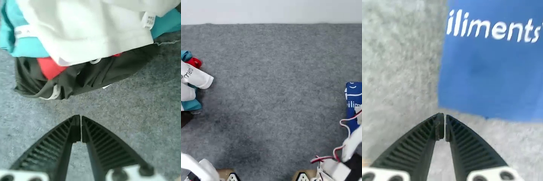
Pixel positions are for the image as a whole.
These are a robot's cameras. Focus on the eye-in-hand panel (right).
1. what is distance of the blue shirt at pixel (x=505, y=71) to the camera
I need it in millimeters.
159
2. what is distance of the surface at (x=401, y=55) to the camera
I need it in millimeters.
177
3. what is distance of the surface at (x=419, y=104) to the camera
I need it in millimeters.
198
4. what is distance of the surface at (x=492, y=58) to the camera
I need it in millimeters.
156
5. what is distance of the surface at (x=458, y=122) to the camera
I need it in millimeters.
122
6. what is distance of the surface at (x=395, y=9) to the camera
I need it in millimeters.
162
